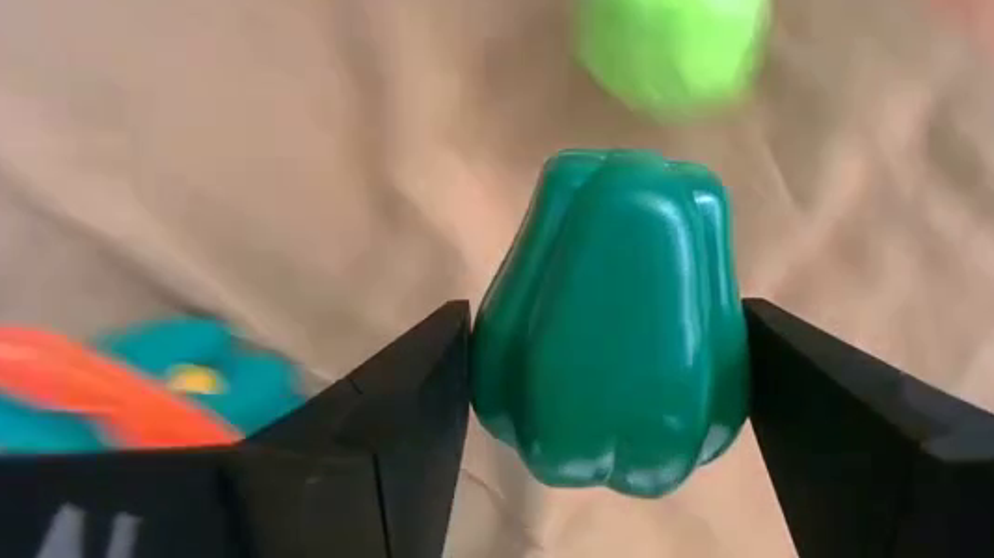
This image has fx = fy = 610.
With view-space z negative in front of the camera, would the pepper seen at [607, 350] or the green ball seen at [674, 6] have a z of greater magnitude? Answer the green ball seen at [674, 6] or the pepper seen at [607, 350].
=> the green ball
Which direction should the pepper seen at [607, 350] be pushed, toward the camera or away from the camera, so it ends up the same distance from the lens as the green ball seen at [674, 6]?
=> away from the camera
